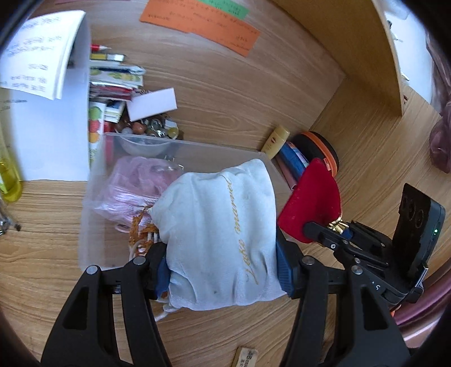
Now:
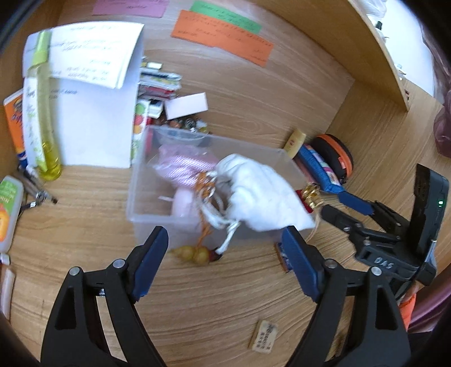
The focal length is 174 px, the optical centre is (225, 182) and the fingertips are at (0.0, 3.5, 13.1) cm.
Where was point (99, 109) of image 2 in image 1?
[50, 119]
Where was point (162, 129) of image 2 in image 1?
[122, 136]
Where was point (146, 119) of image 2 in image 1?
[103, 125]
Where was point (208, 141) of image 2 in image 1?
[174, 147]
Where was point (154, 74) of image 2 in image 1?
[113, 68]
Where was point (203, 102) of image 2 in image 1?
[172, 98]
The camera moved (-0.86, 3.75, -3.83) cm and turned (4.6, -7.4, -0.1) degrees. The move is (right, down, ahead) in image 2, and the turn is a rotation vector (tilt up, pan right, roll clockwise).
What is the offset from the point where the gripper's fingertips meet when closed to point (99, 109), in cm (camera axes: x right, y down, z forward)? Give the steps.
Same point in image 1: (50, 119)
Lens distortion: too large to triangulate
Depth ≈ 17.3 cm
Right of the camera ≈ -17.0 cm
Down from the camera ≈ -9.8 cm
From the fingertips = (right, down, depth) - fingertips = (-17.0, -9.8, 17.3) - (0.0, 3.5, 13.1) = (-17.0, -13.3, 4.2) cm
Is that point where the fingertips would close? no
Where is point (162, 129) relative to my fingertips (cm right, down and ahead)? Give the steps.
Same point in image 1: (122, 136)
Lens distortion: significant, but it mostly cancels in the depth
Without the rotation = (122, 136) rotated by (-4.6, 7.4, 0.1) degrees = (152, 153)
Parallax in y = 153 - 129 = 24 px
Pixels from centre = 153 - 182 = -29 px
Depth = (focal length * move down - pixels from centre * move ahead) / parallax = (174 * 3.75 - (-29) * (-3.83)) / 24 = (652.5 - 111.07) / 24 = 541.43 / 24 = 22.6 cm
Right of the camera ≈ -8.8 cm
Down from the camera ≈ -7.4 cm
From the fingertips = (right, down, depth) - fingertips = (-8.8, -7.4, 22.6) - (0.0, 3.5, 13.1) = (-8.8, -10.9, 9.5) cm
Is that point where the fingertips would close? no
